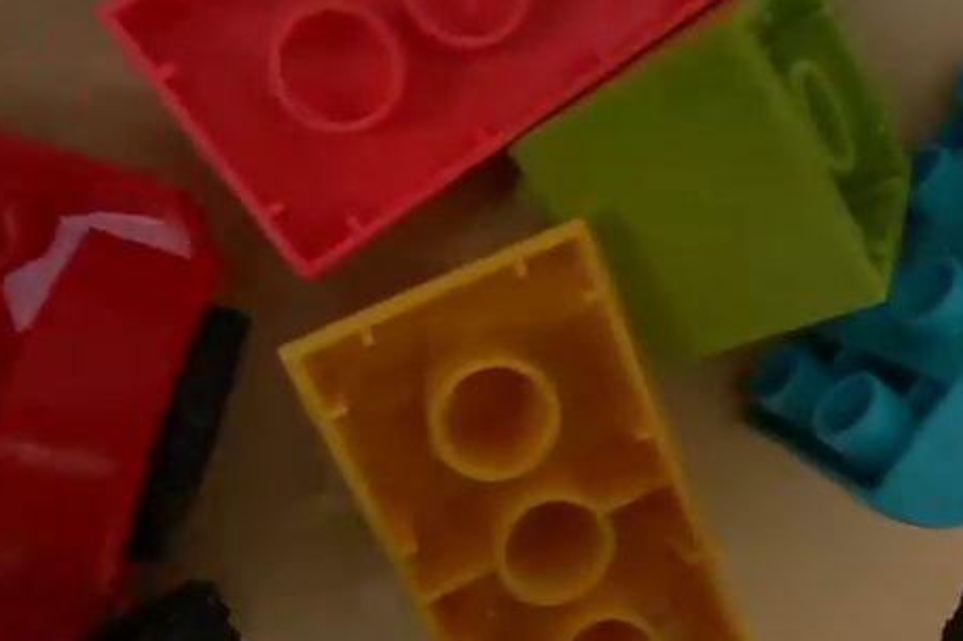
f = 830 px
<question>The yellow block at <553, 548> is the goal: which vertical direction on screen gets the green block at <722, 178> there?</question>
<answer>down</answer>
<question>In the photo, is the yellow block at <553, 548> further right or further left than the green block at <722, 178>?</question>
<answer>left</answer>
